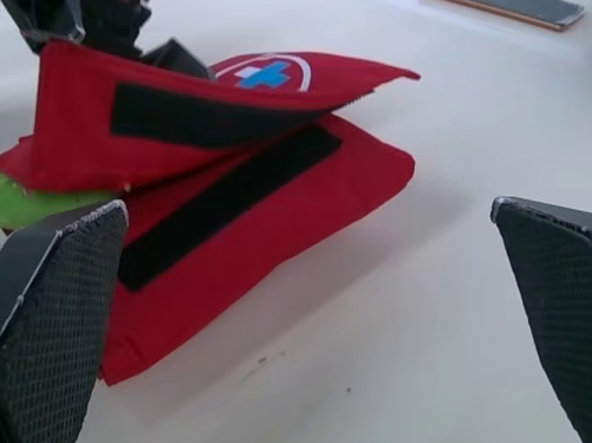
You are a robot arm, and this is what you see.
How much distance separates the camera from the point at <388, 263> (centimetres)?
Somewhere near 28.2 centimetres.
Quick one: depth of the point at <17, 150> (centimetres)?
Roughly 25.8 centimetres.
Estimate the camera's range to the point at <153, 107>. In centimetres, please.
About 22.3 centimetres.
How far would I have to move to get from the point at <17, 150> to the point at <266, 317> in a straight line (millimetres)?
That's roughly 147 millimetres.
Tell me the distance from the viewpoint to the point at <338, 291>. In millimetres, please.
Estimated at 267 millimetres.
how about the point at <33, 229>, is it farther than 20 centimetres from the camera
No.
